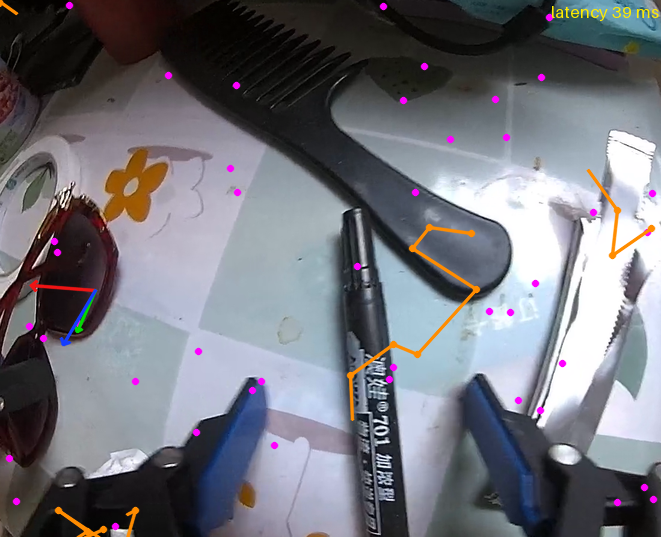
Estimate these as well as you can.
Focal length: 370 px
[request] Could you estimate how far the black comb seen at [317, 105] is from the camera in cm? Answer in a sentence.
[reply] The black comb seen at [317, 105] sits about 15 cm away.
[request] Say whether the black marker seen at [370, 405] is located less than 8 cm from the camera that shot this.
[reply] No
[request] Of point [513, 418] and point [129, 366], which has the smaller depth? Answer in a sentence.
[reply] Point [513, 418] is nearer.
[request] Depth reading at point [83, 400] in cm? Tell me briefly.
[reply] Looks like 13 cm.
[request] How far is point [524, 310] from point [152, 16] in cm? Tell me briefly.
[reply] About 26 cm.
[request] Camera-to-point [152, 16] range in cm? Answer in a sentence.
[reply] That's 17 cm.
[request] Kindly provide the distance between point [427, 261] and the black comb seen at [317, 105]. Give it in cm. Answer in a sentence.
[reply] That's roughly 8 cm.
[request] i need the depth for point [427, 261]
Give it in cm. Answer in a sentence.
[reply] The camera is 13 cm from point [427, 261].
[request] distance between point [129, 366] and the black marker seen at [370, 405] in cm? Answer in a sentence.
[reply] It's about 10 cm.
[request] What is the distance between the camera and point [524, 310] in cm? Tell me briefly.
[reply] 12 cm or so.
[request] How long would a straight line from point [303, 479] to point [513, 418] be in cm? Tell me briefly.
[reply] About 7 cm, straight-line.
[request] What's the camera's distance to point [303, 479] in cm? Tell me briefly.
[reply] Depth: 11 cm.
